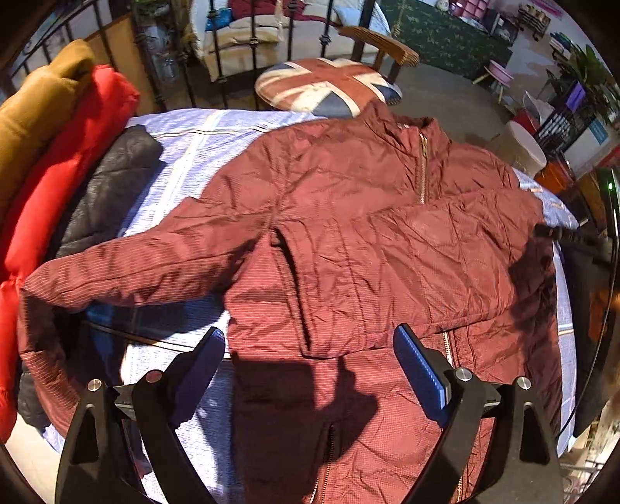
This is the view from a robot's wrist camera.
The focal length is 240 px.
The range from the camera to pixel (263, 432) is 161 mm.
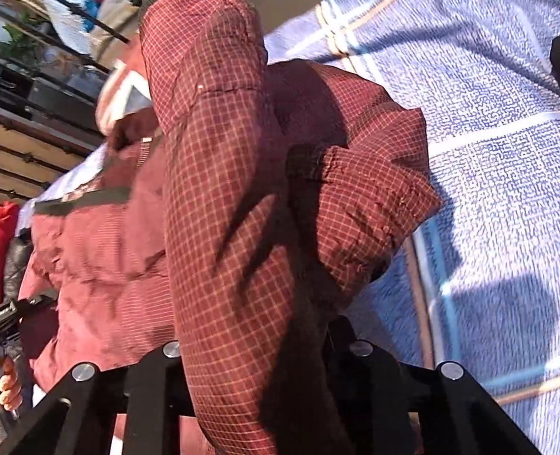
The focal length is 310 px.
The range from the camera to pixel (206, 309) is 71 mm.
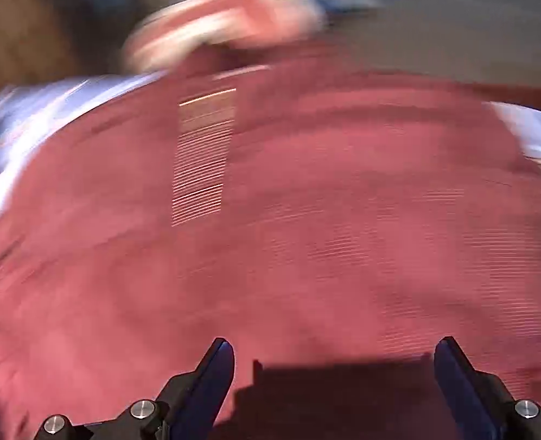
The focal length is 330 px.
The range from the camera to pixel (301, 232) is 209 mm.
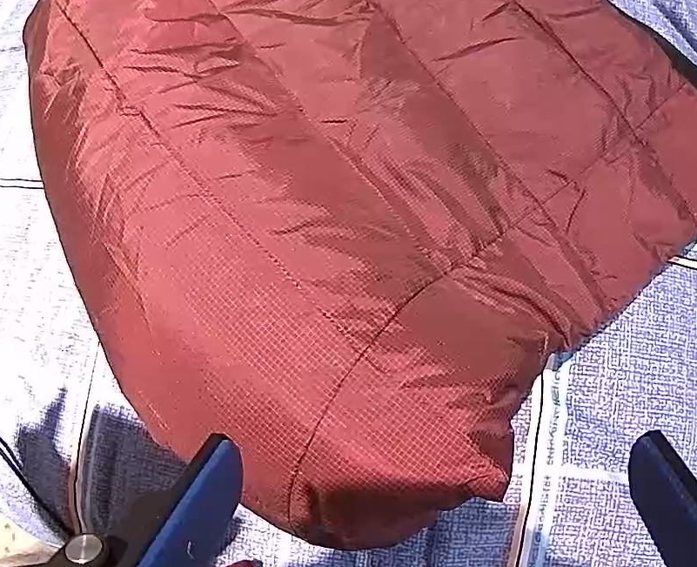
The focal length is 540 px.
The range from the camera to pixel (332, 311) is 228 mm.
